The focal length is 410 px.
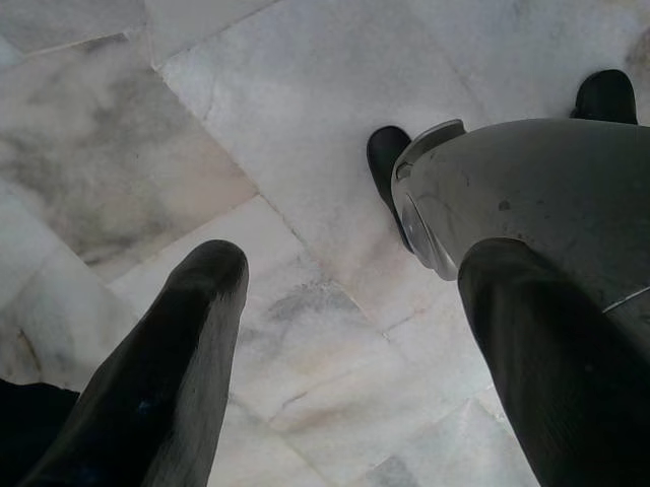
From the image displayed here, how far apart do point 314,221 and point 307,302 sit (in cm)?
12.9

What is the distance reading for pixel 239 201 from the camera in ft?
1.950

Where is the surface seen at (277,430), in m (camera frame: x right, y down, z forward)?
(-0.086, 0.314, 0.698)

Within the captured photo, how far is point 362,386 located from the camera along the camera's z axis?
2.192ft

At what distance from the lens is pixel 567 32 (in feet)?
1.700

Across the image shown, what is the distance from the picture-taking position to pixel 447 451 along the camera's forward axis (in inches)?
27.54

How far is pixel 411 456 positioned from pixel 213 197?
1.792 feet

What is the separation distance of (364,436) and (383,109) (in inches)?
20.92

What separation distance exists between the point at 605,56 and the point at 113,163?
2.240ft

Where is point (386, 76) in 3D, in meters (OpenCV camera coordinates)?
(0.078, -0.228, 0.539)

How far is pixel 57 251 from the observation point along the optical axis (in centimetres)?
62.9

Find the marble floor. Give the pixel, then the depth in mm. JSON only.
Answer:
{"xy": [253, 122], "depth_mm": 561}

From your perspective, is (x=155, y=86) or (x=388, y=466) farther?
(x=388, y=466)

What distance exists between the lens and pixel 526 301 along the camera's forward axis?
7.4cm

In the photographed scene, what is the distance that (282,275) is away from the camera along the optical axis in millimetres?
623

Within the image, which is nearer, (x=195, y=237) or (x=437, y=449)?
(x=195, y=237)

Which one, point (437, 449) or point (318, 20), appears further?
point (437, 449)

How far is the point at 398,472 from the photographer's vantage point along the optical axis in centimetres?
71.6
